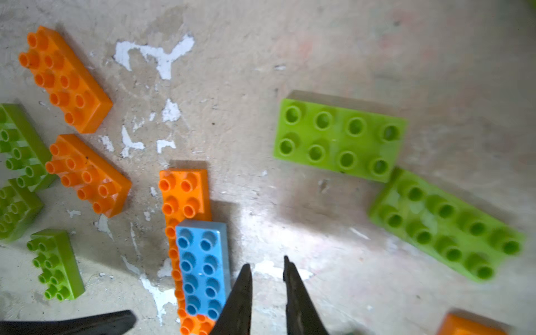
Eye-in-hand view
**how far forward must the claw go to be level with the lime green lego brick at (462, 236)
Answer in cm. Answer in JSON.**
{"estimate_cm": 1.1}

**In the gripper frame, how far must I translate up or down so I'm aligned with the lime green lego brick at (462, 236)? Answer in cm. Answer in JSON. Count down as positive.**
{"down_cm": -1.4}

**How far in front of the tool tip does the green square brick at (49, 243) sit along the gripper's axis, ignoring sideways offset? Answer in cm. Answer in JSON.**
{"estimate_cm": 5.8}

